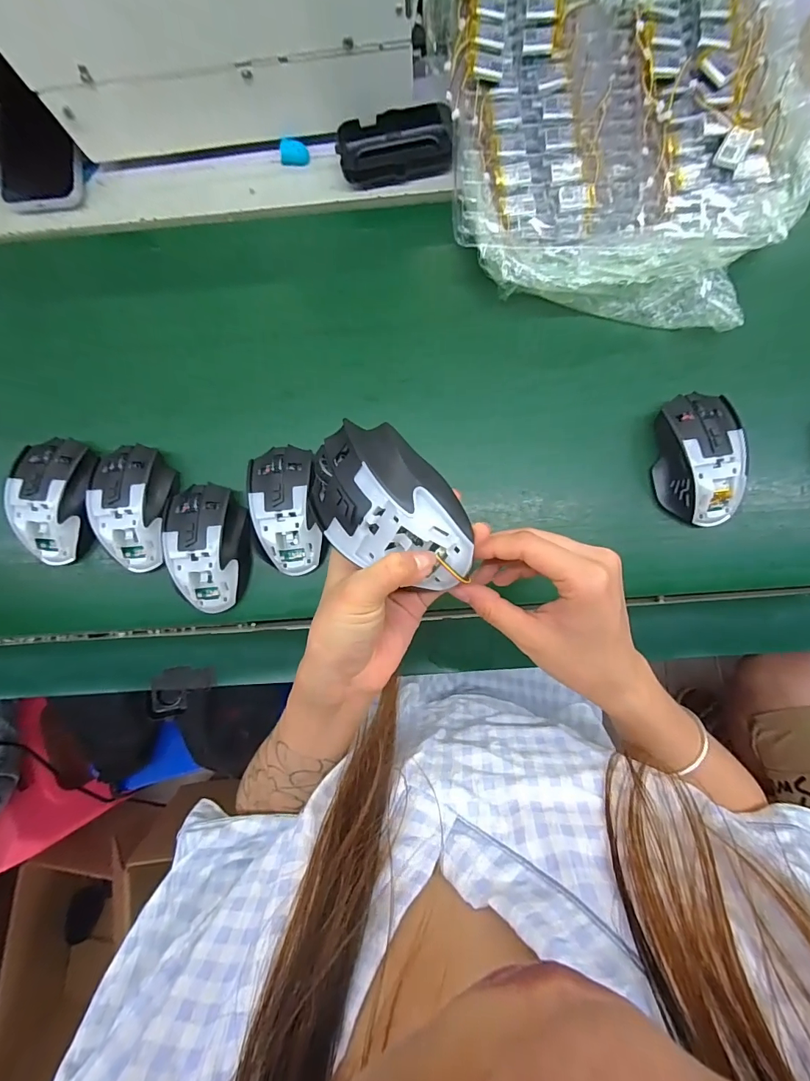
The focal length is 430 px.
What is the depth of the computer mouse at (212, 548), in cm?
39.7
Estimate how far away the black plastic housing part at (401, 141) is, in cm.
40.1
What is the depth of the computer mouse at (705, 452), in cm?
37.5
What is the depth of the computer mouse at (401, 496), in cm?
23.9
